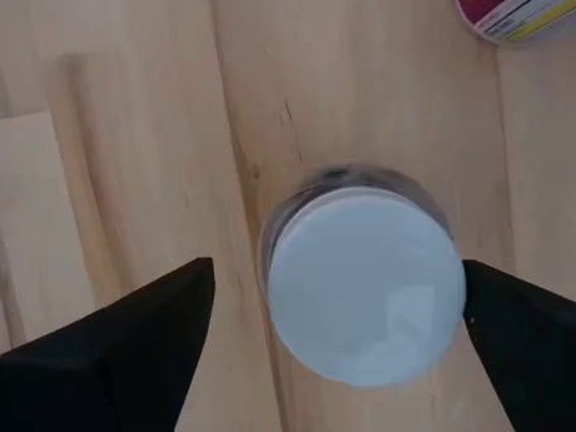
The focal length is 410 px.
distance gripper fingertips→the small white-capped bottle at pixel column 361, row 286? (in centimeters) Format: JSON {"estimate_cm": 1.2}
